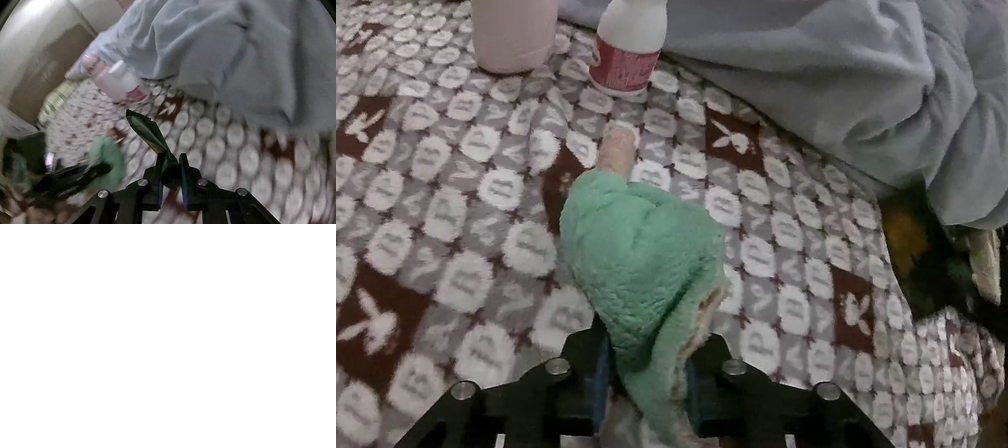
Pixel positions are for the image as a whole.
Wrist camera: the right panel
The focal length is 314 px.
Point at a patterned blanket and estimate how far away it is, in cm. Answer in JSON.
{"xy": [394, 206], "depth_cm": 13.0}
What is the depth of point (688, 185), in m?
0.197
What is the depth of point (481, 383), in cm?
10.9
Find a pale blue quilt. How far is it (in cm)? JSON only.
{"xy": [827, 53], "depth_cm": 16.6}
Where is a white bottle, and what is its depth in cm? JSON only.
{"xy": [634, 29], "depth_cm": 17.1}
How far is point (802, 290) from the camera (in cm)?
17.8
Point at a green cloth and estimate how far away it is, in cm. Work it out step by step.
Pixel: (644, 258)
Opposite edges: (607, 332), (725, 276)
Size in pixels = √((725 − 607)² + (332 − 276)²) = 131 px
Real size ≈ 4.1 cm
Depth = focal length × real size / size in pixels = 314 × 4.1 / 131 = 9.8 cm
